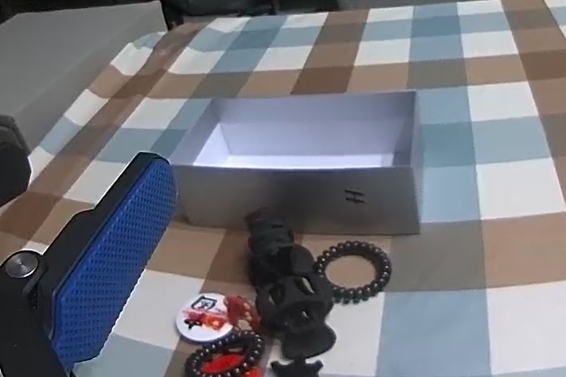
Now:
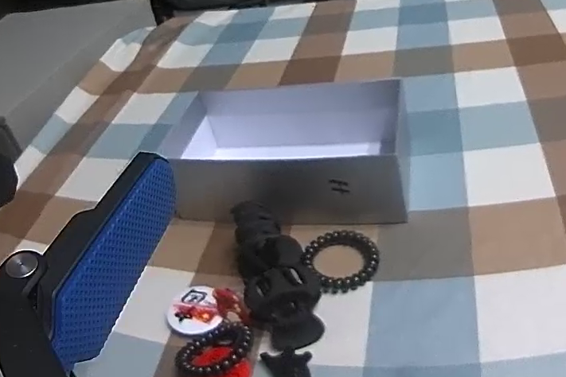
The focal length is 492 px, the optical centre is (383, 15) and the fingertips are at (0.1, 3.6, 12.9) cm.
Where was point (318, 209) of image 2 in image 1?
[332, 219]
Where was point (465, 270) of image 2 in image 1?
[477, 283]
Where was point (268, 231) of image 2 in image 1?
[281, 240]
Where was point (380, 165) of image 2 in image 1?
[394, 176]
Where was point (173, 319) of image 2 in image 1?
[182, 325]
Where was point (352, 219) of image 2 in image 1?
[365, 230]
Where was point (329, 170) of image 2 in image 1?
[343, 180]
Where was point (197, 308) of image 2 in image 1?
[208, 315]
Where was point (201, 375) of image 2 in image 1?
out of view
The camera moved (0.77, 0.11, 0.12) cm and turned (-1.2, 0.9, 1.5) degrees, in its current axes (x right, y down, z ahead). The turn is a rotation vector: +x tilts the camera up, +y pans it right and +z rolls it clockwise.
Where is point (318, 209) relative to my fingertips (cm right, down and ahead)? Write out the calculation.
In image 1: (332, 219)
Lens distortion: significant, but it mostly cancels in the depth
Corrected for the turn = (332, 219) rotated by (1.2, -0.9, -1.5) degrees = (330, 209)
Shift in x = 330 - 318 = 12 px
Pixels from centre = 330 - 383 = -53 px
Depth = (focal length · move right - pixels from centre · move ahead) / shift = (492 · 0.77 - (-53) · 0.12) / 12 = (378.84 - (-6.36)) / 12 = 385.2 / 12 = 32.1 cm
Right of the camera ≈ -4.5 cm
Down from the camera ≈ 13.5 cm
Offset = (right, down, depth) - fingertips = (-4.5, 13.5, 32.1) - (0.1, 3.6, 12.9) = (-4.6, 9.9, 19.2) cm
Between the fingers? no
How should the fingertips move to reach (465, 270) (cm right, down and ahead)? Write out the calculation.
In image 1: (477, 283)
Lens distortion: too large to triangulate
Depth by eye ≈ 28.0 cm
Right of the camera ≈ 5.2 cm
Down from the camera ≈ 16.3 cm
Offset = (right, down, depth) - fingertips = (5.2, 16.3, 28.0) - (0.1, 3.6, 12.9) = (5.1, 12.7, 15.1) cm
Between the fingers? no
